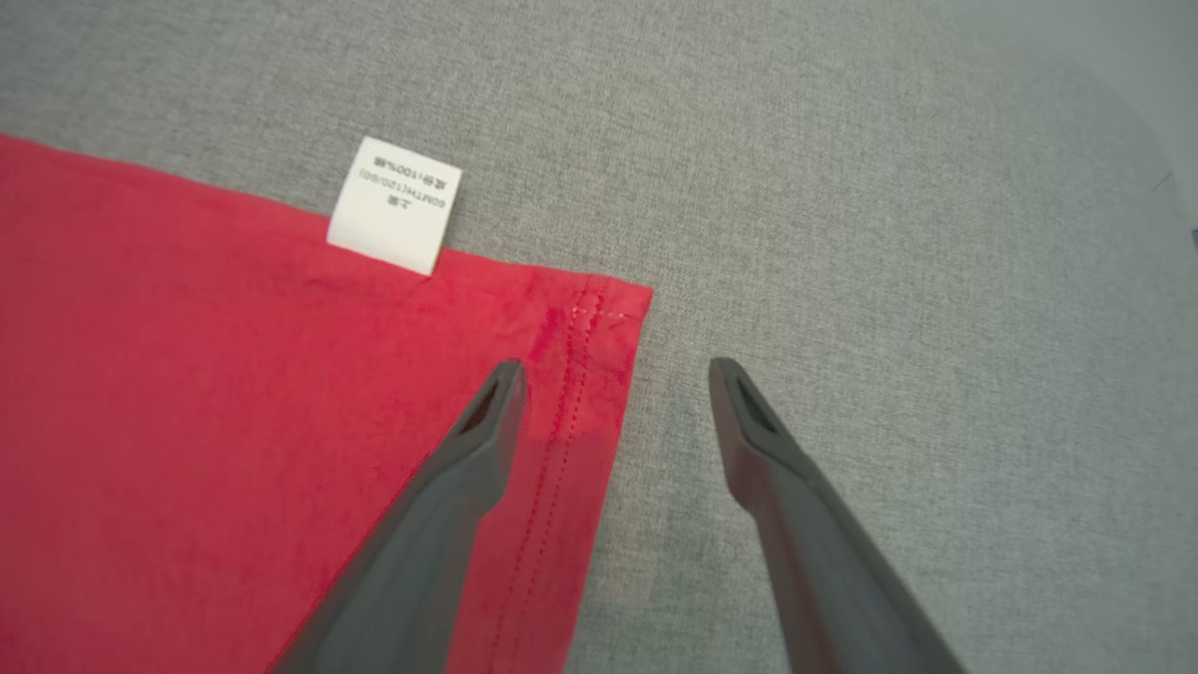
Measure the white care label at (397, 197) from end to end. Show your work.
Real span ≈ 3.0 cm
Edge pixels: (377, 259), (412, 152)
Span in the image = √((412 - 377)² + (259 - 152)²) = 113 px
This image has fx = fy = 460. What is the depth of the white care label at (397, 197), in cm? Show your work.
Depth = focal length · real span / span in the image = 460 · 3.0 / 113 = 12.2 cm
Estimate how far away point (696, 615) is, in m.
0.128
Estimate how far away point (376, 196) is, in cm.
11.8
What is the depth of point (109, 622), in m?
0.096
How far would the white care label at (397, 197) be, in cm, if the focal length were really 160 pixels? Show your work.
Depth = focal length · real span / span in the image = 160 · 3.0 / 113 = 4.2 cm
